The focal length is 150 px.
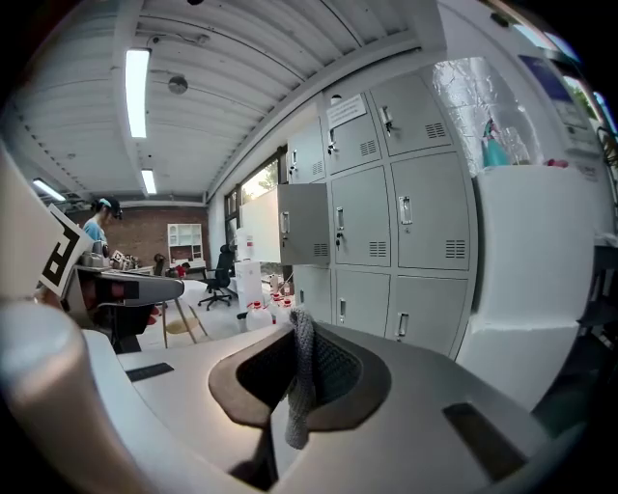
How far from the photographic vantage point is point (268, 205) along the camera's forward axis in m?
2.26

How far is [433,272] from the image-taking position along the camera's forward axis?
437 mm

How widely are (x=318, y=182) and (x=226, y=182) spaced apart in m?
3.05

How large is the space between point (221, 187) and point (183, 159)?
1.11 m

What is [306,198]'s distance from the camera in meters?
0.72

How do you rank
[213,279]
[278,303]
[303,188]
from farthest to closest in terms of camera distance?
1. [213,279]
2. [278,303]
3. [303,188]

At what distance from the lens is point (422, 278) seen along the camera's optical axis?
461 mm

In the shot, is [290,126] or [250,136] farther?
[250,136]

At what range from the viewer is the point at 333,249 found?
72.4 centimetres

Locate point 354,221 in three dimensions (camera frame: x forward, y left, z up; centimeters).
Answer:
(64.1, -21.2, 12.4)

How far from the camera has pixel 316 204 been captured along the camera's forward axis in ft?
2.39

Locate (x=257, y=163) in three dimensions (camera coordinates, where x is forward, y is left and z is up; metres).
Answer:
(2.390, 0.937, 1.570)

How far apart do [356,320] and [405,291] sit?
275 mm

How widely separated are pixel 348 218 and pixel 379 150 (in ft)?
1.12

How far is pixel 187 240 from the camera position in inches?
130.99

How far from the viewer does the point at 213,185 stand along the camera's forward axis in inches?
124.38

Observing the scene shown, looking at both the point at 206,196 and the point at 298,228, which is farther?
the point at 206,196
